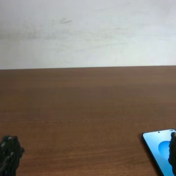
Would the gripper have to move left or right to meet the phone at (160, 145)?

right

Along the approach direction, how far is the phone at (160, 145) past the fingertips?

14.5 cm

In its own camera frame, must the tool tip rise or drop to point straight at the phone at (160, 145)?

down

